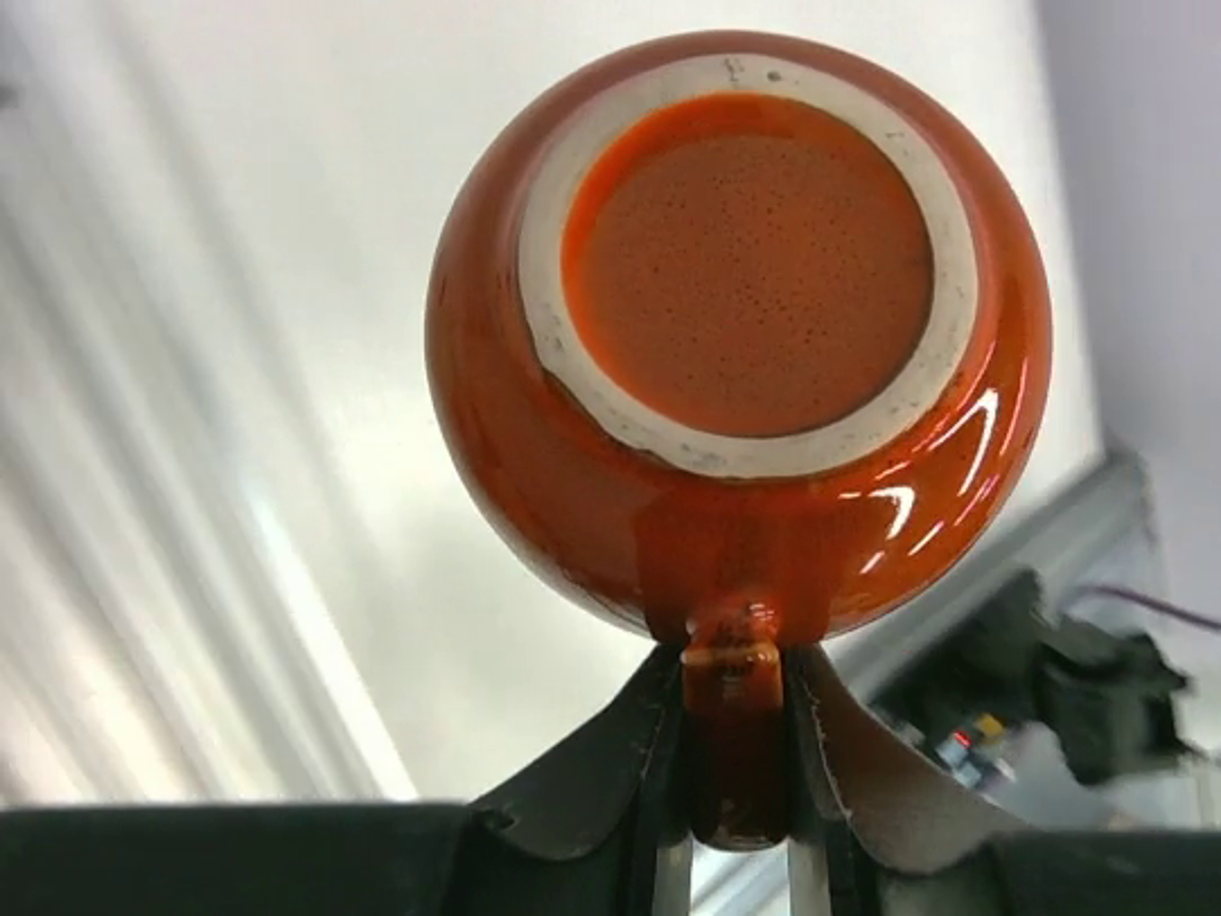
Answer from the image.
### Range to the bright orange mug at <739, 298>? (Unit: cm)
The bright orange mug at <739, 298> lies at roughly 10.2 cm from the camera.

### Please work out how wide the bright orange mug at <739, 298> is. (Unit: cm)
The estimated width of the bright orange mug at <739, 298> is 7.7 cm.

